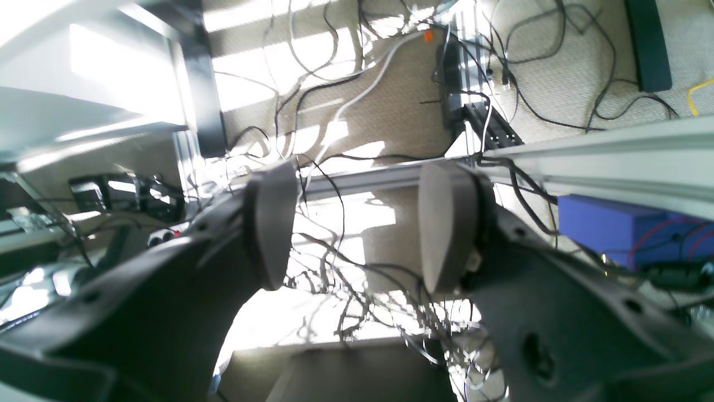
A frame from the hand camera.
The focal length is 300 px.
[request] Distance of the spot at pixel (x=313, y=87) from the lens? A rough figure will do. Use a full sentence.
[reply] The camera is separated from the spot at pixel (x=313, y=87) by 59 cm.
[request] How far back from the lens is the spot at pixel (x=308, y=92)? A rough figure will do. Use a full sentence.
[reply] The camera sees the spot at pixel (x=308, y=92) at a depth of 59 cm.
